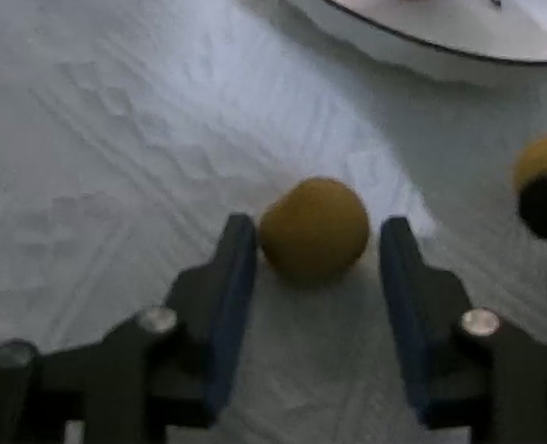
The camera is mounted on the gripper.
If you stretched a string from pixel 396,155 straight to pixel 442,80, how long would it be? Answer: 3.2 cm
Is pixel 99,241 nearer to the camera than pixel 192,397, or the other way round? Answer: Pixel 192,397
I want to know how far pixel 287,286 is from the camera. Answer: 12.8 cm
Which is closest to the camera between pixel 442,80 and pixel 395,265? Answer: Pixel 395,265
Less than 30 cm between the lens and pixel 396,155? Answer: Yes
